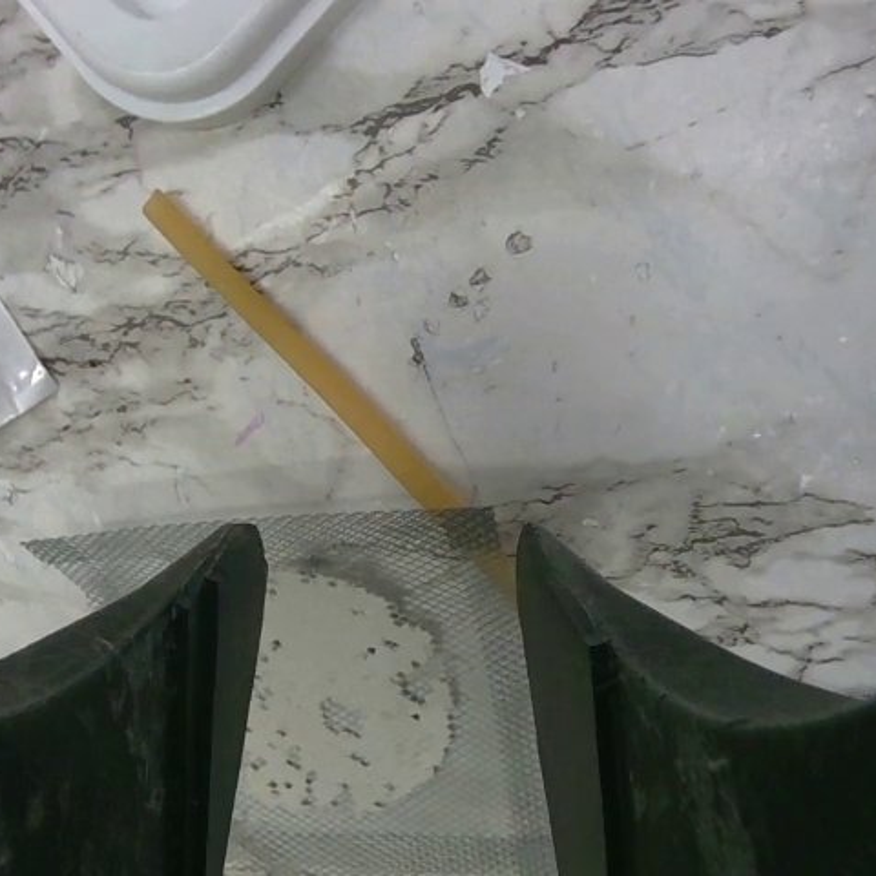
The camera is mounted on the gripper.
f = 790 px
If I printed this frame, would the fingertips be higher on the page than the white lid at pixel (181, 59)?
no

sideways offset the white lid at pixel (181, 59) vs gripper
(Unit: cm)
left by 4.6

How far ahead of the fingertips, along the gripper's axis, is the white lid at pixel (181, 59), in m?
0.095

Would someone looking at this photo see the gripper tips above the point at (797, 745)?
yes

